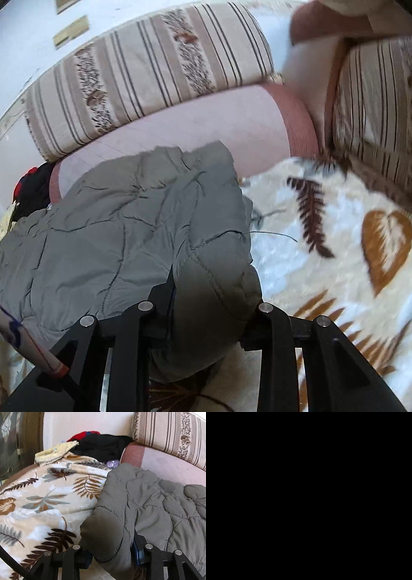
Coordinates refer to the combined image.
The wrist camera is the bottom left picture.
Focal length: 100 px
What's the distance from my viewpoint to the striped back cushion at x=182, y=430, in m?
0.289 m

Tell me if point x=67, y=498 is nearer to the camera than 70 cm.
yes

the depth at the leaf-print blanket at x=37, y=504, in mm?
273 mm

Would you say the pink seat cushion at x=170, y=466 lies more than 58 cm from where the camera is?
no

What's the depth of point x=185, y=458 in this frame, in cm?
34.8 cm

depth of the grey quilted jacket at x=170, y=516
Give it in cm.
14.4 cm

